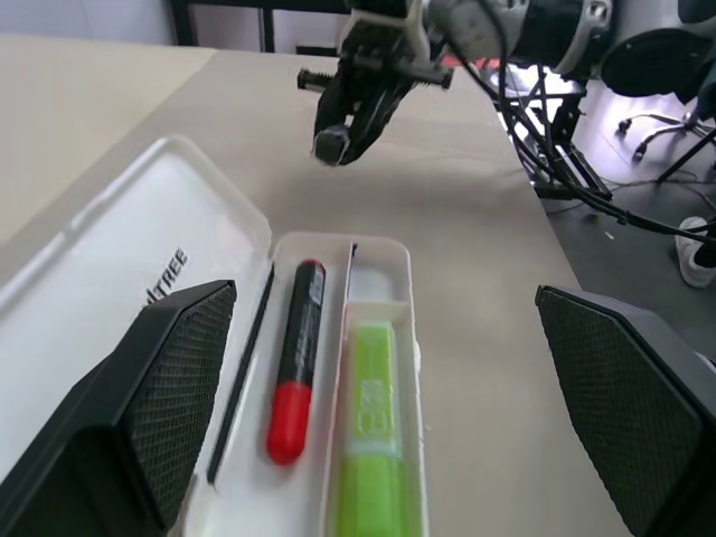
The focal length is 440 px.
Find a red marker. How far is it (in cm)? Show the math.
Location: (297, 360)
Endpoints: (280, 360), (314, 365)
Size in the image = √((314 - 280)² + (365 - 360)²) = 34 px
True size ≈ 1.7 cm
Depth = focal length · true size / size in the image = 440 · 1.7 / 34 = 22.0 cm
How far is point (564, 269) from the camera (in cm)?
30.7
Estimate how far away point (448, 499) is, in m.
0.179
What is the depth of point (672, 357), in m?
0.066
